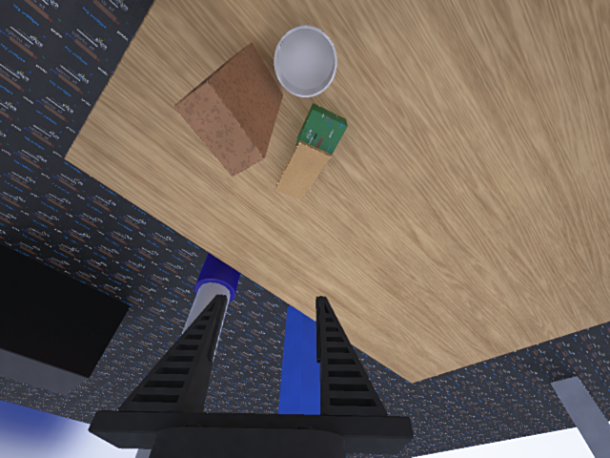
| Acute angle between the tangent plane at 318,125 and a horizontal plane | 0° |
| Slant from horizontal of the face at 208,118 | 0° |
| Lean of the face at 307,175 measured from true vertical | 73° |
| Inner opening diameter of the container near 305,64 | 7 cm |
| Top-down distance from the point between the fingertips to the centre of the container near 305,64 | 4 cm |
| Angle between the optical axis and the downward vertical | 40° |
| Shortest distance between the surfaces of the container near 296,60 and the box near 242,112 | 1 cm |
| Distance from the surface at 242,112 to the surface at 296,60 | 17 cm |
